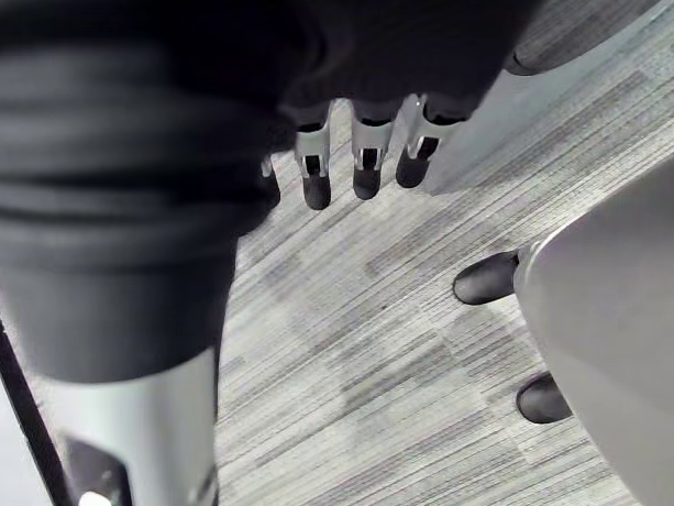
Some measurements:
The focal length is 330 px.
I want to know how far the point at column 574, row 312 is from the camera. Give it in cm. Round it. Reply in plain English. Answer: Roughly 18 cm from the viewpoint.
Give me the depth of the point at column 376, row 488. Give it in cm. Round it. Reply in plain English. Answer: Looks like 60 cm.
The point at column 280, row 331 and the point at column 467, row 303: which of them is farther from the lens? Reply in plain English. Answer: The point at column 280, row 331 sits farther back.
